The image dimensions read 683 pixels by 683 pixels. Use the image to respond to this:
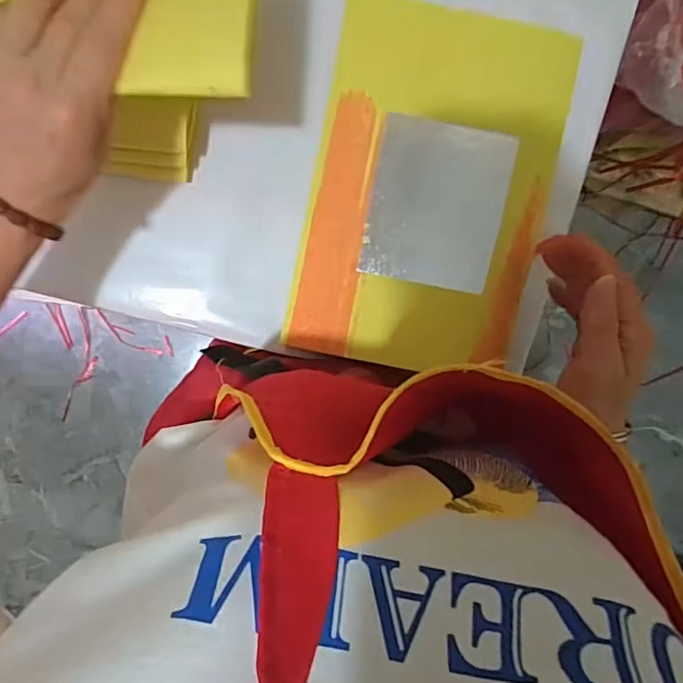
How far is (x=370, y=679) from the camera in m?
0.153

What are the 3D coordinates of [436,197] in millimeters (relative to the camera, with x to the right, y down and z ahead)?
(61, -95, 387)

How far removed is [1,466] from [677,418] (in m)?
1.726

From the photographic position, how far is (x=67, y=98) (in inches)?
9.72

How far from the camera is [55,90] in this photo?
245 mm

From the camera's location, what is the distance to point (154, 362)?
131.8 centimetres

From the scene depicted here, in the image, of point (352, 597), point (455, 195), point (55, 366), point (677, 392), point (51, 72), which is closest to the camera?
point (352, 597)

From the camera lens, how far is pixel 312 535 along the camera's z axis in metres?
0.170

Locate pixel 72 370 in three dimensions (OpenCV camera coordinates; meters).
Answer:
(-0.655, 0.071, 1.262)

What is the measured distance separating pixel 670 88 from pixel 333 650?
545mm

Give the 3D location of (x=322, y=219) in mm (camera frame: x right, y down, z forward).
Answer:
(-15, -81, 377)

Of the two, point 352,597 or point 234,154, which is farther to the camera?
point 234,154

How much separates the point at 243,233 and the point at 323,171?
3.56 inches

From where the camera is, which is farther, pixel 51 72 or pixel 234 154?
pixel 234 154

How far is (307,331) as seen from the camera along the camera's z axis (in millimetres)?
381

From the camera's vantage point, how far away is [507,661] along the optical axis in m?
0.165

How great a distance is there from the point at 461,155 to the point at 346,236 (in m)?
0.091

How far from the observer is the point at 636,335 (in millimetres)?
352

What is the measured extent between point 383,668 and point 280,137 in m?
0.367

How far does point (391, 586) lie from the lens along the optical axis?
0.169 m

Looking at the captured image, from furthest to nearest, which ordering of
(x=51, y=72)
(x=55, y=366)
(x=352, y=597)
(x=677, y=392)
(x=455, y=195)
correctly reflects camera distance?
(x=677, y=392), (x=55, y=366), (x=455, y=195), (x=51, y=72), (x=352, y=597)
